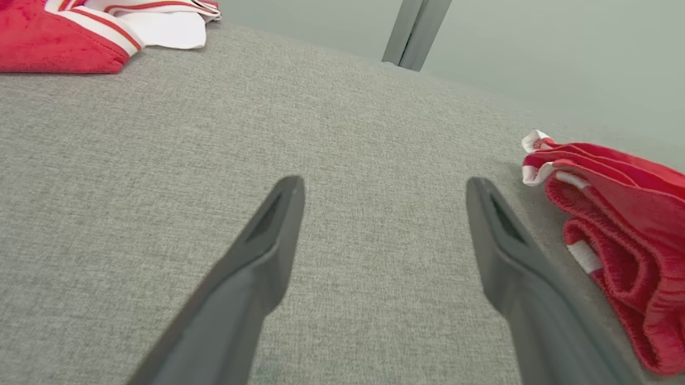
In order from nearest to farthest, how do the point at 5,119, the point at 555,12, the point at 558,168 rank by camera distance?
the point at 5,119 → the point at 558,168 → the point at 555,12

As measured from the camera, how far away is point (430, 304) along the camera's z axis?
19.0cm

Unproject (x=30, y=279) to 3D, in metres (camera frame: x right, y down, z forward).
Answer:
(-0.114, 0.032, 0.154)

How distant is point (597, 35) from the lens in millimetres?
665

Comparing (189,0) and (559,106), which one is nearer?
(189,0)

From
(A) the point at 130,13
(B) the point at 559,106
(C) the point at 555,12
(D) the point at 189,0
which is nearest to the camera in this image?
(A) the point at 130,13

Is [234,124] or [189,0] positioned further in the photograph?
[189,0]

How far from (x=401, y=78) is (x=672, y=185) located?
9.28 inches

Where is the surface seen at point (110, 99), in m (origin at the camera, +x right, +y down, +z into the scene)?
(-0.130, -0.052, 0.231)

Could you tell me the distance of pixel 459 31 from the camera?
658 millimetres

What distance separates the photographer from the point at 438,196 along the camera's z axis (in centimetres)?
24.5

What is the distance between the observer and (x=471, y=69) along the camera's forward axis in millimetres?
707

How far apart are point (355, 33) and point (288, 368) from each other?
0.598m

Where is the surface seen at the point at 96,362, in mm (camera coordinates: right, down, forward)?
(-82, 57, 142)

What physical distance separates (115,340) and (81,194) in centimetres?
7.1

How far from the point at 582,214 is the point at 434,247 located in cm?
9.3

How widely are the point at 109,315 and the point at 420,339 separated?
12.2 centimetres

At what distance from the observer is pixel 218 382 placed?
0.216 feet

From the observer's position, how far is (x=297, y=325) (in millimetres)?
168

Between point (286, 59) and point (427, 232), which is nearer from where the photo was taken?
point (427, 232)

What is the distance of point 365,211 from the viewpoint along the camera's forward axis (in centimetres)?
21.9

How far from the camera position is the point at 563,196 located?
241 mm
